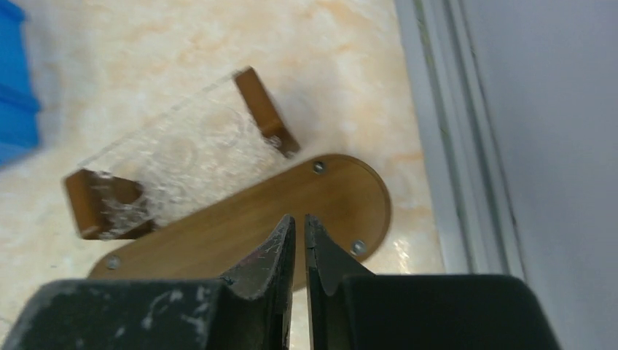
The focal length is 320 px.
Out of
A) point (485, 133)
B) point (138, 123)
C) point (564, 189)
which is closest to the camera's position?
point (564, 189)

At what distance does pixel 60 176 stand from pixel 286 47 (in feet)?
0.977

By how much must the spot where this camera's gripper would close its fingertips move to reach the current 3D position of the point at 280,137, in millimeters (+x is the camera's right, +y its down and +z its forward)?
(-19, -53, 109)

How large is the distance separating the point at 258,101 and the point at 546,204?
0.254m

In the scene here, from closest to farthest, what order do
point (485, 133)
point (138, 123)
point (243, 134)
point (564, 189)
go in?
point (564, 189)
point (485, 133)
point (243, 134)
point (138, 123)

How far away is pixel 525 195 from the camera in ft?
0.893

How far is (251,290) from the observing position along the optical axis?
0.067m

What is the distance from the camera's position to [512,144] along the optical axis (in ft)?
0.923

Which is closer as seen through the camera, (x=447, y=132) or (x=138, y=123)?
(x=447, y=132)

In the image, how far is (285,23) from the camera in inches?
13.48

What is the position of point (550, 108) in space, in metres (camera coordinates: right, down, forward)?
(0.211, -0.060, 0.273)

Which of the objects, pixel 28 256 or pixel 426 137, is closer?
pixel 426 137

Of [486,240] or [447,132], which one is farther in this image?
[447,132]

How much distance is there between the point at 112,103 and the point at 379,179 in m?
0.316

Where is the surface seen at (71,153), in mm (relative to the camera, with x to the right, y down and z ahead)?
(-276, -27, 362)

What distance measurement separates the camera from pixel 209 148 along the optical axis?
0.328m

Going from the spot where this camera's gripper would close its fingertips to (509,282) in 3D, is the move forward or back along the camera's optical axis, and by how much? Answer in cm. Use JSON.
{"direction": "back", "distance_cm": 11.5}

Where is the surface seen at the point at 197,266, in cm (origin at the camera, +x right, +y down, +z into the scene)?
(-10.1, 8.0, 28.3)

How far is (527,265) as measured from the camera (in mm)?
265

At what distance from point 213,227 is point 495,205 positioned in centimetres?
25.5

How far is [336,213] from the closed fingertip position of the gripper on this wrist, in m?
0.124

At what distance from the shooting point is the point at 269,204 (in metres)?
0.282

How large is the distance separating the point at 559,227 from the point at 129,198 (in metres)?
0.372

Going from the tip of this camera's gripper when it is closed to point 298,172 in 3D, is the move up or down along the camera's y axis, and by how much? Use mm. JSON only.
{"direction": "up", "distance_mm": 25}

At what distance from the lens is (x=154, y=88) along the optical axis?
1.172 feet

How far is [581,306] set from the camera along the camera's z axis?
0.786ft

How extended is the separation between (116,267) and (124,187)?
7.7 centimetres
